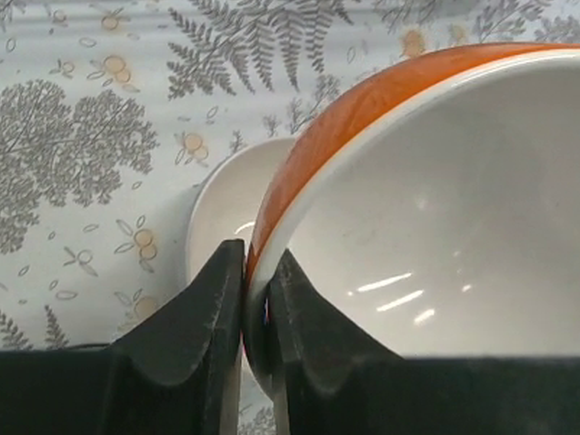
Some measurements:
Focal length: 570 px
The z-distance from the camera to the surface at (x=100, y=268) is 11.3 inches.
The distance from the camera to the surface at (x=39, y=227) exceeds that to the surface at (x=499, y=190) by 4.1 inches.
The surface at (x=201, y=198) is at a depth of 9.7 inches.
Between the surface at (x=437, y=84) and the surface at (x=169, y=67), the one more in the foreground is the surface at (x=437, y=84).
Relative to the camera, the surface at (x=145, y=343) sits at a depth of 3.2 inches.
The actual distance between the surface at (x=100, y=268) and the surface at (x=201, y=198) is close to 3.1 inches.
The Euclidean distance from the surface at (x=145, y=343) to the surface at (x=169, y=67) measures 10.3 inches.
